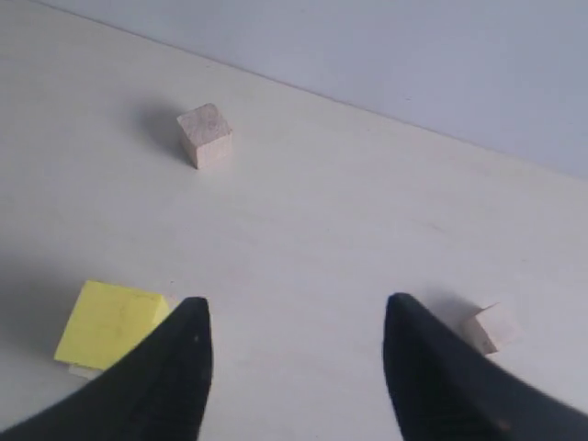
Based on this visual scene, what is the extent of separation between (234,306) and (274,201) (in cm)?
13.5

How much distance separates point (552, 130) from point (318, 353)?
391mm

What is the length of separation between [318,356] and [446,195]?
0.856 ft

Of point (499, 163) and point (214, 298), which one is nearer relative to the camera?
point (214, 298)

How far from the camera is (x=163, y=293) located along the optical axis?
495 millimetres

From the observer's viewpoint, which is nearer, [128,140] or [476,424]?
[476,424]

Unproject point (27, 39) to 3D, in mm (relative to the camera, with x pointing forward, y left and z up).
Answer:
(624, 362, 225)

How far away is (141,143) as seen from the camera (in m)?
0.57

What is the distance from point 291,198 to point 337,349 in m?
0.18

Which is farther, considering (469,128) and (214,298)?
(469,128)

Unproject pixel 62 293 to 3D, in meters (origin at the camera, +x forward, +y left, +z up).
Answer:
(0.486, 0.243, -0.096)

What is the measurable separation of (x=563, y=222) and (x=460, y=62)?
24.8 cm

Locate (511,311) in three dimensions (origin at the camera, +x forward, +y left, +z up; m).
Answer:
(0.525, -0.252, -0.124)

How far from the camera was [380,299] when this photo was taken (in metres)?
0.52

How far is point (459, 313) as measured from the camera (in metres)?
0.52

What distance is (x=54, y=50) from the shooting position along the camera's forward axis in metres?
0.62

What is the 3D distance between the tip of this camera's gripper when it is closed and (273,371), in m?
0.38

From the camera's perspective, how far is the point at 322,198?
562 mm

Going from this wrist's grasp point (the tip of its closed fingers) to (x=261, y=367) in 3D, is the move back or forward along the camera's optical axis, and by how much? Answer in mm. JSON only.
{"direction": "forward", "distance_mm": 353}

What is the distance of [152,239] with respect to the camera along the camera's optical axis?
52.0cm

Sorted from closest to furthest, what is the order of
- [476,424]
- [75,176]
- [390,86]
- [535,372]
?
[476,424] < [535,372] < [75,176] < [390,86]

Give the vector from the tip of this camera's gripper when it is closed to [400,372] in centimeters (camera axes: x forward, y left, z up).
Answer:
(-2.1, -2.2, -0.3)

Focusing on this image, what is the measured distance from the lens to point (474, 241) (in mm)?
558

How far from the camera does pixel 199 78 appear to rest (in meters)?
0.62

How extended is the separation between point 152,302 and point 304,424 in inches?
8.38

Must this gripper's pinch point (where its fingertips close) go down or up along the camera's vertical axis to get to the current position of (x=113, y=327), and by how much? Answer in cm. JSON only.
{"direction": "down", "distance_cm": 5.9}

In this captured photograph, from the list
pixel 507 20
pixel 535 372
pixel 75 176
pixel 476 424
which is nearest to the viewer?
pixel 476 424
